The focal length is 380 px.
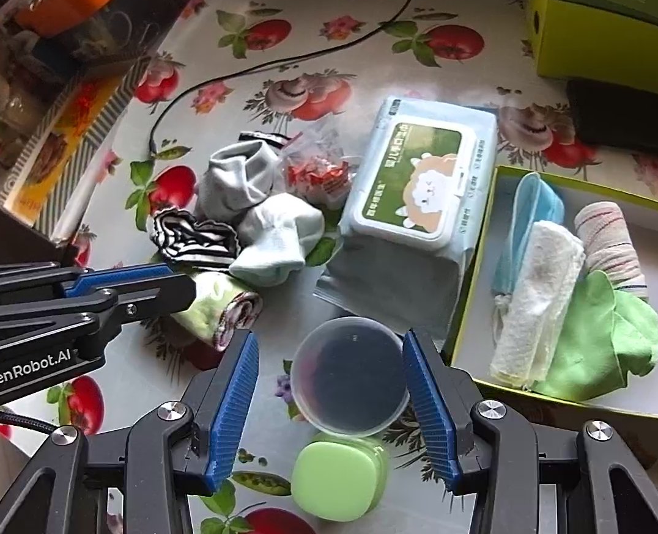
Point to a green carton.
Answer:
(635,3)

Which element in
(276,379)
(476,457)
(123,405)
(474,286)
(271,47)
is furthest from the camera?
(271,47)

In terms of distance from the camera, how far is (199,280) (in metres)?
0.29

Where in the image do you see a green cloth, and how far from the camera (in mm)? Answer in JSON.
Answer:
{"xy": [604, 339], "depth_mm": 177}

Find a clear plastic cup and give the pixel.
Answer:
(350, 379)

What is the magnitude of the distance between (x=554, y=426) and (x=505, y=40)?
380 mm

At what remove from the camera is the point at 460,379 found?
94mm

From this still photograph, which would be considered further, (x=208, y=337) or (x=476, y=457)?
(x=208, y=337)

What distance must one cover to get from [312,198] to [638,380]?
0.970 ft

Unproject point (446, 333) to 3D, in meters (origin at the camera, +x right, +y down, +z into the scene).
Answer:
(0.074, 0.043, 0.227)

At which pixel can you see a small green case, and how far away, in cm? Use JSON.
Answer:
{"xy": [338, 479], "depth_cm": 18.6}

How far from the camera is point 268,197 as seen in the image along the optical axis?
0.30 m

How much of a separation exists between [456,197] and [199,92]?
36.8 cm

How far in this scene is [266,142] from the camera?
30.1 centimetres

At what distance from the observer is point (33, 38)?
1.429 feet

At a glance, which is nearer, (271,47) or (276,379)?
(276,379)

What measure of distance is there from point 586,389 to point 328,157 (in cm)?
25.2

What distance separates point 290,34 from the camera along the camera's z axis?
419 millimetres

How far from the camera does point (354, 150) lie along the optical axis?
1.068ft

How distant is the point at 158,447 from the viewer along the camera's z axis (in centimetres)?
6.6

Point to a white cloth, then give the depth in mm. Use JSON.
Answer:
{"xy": [537, 296], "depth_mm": 203}

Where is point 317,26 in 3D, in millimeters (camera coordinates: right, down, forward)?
(-15, -307, 411)

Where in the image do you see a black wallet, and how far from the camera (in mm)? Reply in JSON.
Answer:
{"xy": [635, 122], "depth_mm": 247}
